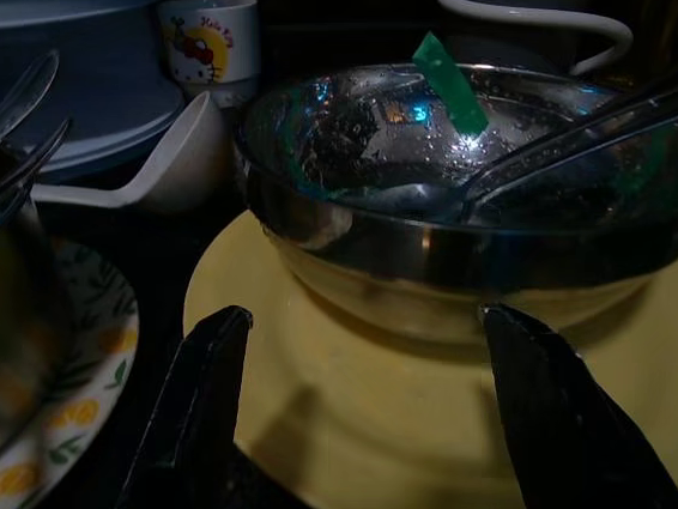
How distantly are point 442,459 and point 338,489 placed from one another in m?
0.033

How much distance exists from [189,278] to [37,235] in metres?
0.067

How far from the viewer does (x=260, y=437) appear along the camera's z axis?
135 mm

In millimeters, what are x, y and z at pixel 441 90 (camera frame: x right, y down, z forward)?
(45, -72, 217)

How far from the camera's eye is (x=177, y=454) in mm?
64

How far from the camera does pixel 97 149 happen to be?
31.1 cm

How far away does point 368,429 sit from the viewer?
14.5 cm

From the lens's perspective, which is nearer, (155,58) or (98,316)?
(98,316)

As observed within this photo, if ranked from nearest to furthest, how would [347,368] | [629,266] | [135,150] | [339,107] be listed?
[629,266], [347,368], [339,107], [135,150]

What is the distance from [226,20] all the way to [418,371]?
0.337 meters

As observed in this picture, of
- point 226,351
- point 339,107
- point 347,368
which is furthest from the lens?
point 339,107

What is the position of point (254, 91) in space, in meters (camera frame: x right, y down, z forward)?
(-0.075, -0.145, 0.435)

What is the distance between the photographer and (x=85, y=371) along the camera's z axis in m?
0.170

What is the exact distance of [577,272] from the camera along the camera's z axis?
0.131 metres

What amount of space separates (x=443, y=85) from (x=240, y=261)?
4.59 inches

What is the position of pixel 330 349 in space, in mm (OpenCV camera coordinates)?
(-3, 34, 174)

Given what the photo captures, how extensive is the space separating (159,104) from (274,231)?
0.260 m

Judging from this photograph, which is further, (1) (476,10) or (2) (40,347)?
(1) (476,10)

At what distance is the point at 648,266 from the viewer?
13.6 cm

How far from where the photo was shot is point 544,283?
0.434 ft

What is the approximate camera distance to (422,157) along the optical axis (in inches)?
8.92

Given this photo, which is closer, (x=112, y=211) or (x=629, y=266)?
(x=629, y=266)

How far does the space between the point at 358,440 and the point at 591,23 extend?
363 mm
